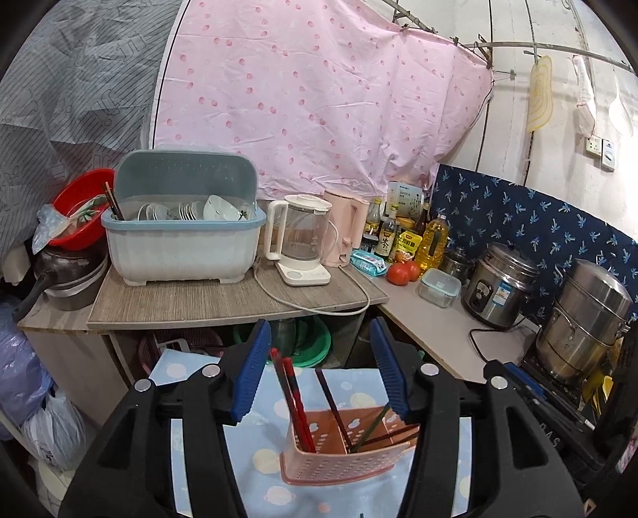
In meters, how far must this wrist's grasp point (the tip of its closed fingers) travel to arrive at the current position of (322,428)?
0.227

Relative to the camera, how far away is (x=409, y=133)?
37.99 inches

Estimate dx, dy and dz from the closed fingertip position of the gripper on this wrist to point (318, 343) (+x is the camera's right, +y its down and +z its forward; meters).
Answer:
(-0.002, 0.263, 0.699)

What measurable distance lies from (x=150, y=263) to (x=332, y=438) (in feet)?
1.646

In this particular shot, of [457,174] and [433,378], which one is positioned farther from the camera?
[457,174]

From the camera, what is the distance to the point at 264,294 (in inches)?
23.68

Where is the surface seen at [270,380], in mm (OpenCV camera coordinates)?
(-96, 241, 436)

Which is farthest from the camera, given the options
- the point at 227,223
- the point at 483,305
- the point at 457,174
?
the point at 457,174

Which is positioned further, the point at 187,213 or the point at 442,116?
the point at 442,116

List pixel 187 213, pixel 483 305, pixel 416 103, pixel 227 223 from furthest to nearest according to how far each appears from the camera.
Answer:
pixel 416 103
pixel 483 305
pixel 187 213
pixel 227 223

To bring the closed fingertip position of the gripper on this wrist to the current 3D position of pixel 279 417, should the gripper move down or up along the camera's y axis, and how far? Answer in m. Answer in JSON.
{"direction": "down", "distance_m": 0.243}

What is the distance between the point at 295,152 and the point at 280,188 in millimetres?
136

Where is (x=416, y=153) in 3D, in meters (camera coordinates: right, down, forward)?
(0.464, -0.504, 1.030)

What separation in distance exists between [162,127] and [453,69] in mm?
1253

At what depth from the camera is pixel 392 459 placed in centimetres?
24.6

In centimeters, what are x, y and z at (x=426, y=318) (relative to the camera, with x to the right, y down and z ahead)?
(32.9, 18.6, 69.3)

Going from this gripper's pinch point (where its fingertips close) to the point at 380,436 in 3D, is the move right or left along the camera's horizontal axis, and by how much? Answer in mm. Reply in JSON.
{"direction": "right", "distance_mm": 81}

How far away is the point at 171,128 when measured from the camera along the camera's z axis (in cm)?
55.4

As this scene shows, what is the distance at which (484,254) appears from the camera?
0.743 metres

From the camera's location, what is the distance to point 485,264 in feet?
2.318

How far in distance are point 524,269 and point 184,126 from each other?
3.784ft

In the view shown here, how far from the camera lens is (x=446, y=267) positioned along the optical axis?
984mm

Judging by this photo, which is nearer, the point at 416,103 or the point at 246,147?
the point at 246,147

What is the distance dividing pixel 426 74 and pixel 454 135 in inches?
14.02

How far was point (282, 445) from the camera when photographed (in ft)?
1.013

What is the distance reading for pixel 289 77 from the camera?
633mm

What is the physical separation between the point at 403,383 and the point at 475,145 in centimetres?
139.5
